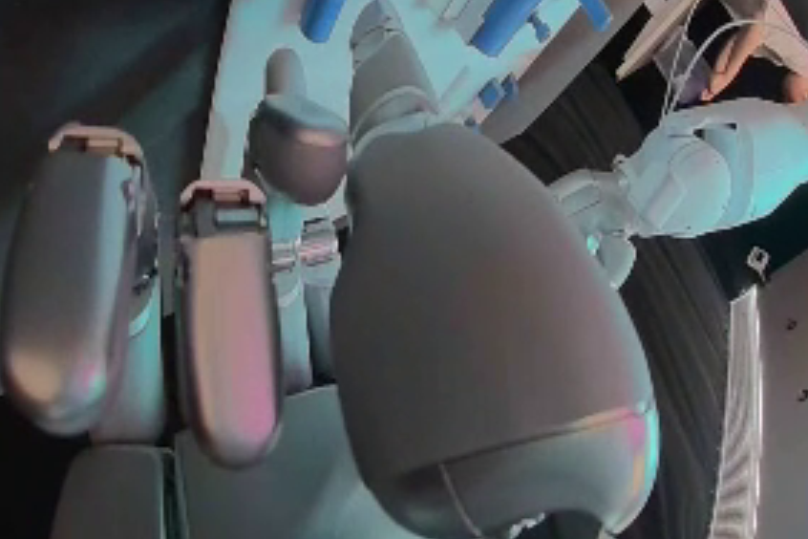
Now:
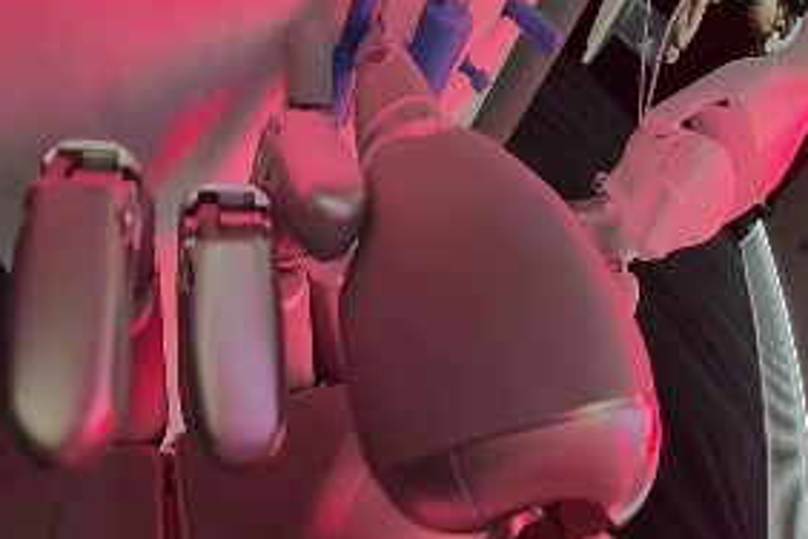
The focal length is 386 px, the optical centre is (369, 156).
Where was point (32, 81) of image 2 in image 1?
out of view
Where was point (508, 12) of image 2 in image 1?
out of view
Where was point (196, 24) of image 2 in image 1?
out of view
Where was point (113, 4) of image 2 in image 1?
out of view
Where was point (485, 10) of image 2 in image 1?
out of view
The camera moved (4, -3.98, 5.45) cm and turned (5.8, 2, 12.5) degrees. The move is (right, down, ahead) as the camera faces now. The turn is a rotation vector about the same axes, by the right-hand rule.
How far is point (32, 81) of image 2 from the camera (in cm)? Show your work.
In image 1: out of view, so can't triangulate
Estimated depth ≈ 6.4 cm
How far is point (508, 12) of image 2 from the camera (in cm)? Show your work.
In image 1: out of view, so can't triangulate
Estimated depth ≈ 24.4 cm
